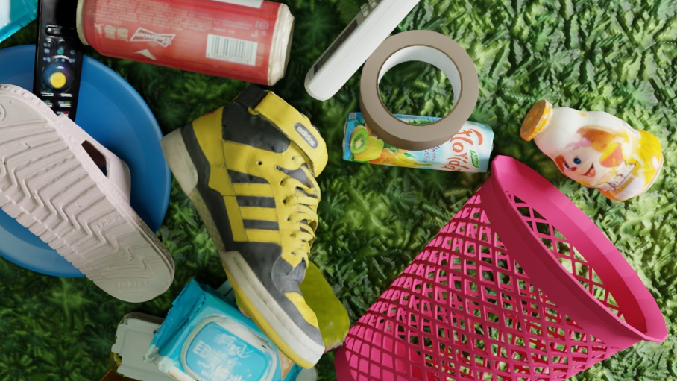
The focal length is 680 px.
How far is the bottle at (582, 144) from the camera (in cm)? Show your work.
Edge pixels: (525, 115), (656, 180)
Real span across the view: about 12.1 cm
Span in the image = sqrt((656 - 525)^2 + (180 - 115)^2) = 146 px
Depth = focal length * real span / span in the image = 680 * 12.1 / 146 = 56.4 cm
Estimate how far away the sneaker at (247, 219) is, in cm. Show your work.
Edge pixels: (196, 117), (318, 360)
Real span across the view: about 22.4 cm
Span in the image = sqrt((318 - 196)^2 + (360 - 117)^2) = 272 px
Depth = focal length * real span / span in the image = 680 * 22.4 / 272 = 56.0 cm
